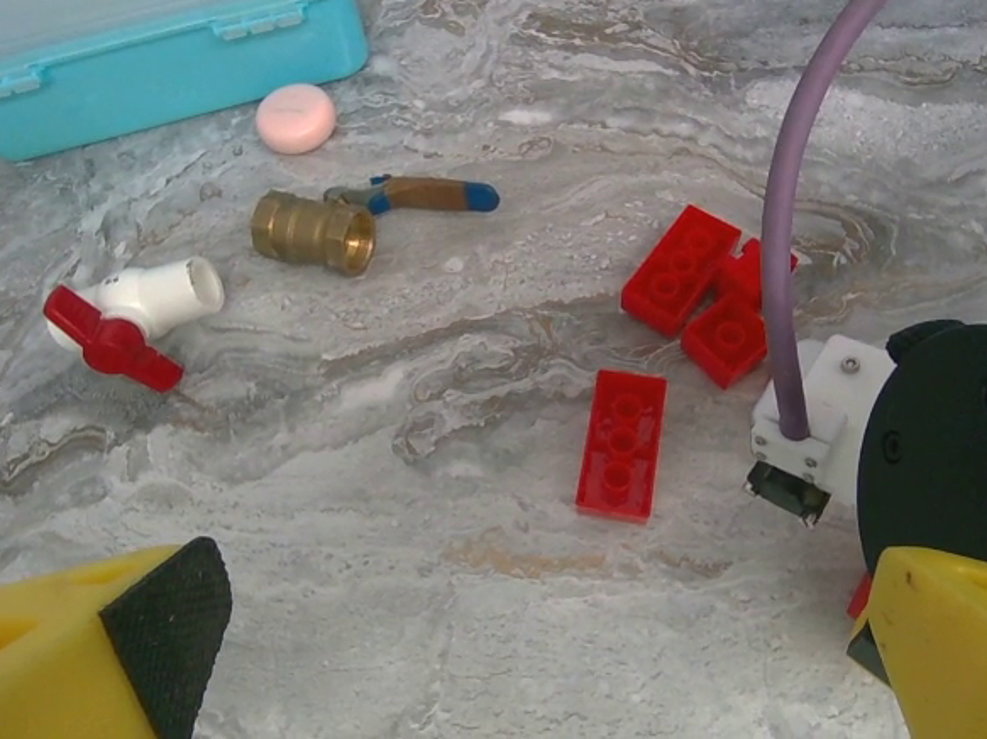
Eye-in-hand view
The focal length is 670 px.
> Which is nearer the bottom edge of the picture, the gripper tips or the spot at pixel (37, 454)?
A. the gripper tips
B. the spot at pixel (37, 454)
A.
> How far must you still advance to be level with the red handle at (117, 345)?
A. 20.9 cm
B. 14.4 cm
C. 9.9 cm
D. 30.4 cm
A.
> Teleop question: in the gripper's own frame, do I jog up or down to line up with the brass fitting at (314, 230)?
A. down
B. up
A.
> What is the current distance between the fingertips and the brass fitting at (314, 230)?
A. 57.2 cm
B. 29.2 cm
B.
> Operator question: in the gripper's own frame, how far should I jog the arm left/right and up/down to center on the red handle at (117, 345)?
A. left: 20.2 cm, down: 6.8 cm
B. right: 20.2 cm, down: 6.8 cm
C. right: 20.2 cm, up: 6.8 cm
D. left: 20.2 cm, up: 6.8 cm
A.
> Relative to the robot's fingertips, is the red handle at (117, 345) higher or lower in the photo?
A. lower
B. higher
B.
